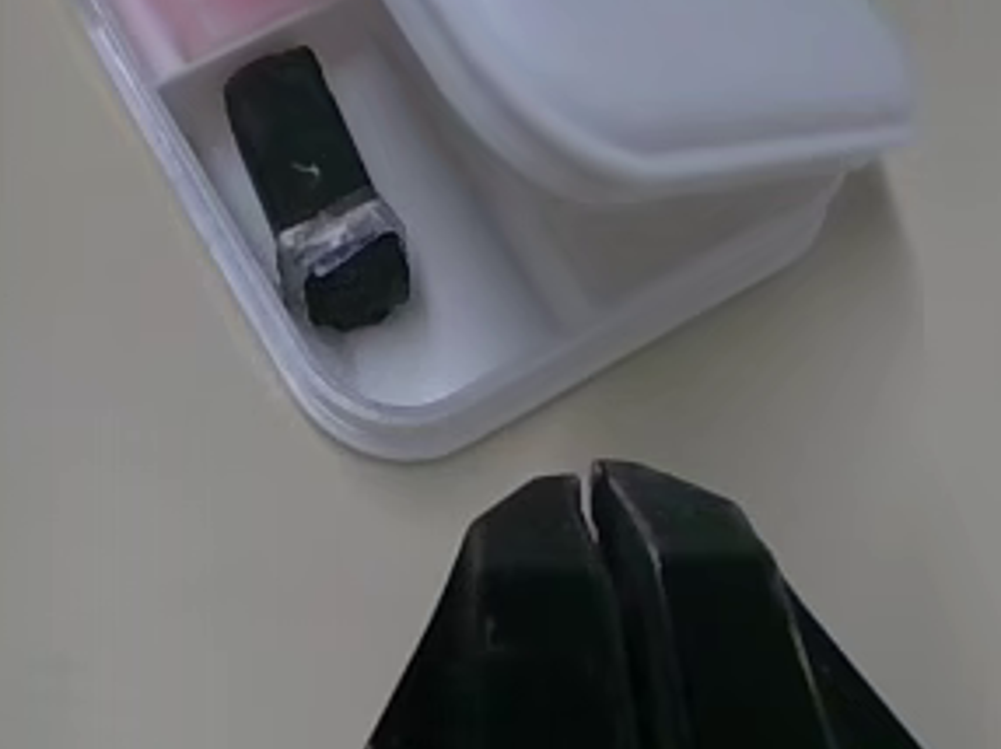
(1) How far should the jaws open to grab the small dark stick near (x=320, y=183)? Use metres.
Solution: 0.015 metres
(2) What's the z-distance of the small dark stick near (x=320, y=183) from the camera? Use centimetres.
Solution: 18.5 centimetres
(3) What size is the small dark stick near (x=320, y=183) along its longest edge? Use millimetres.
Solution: 40 millimetres
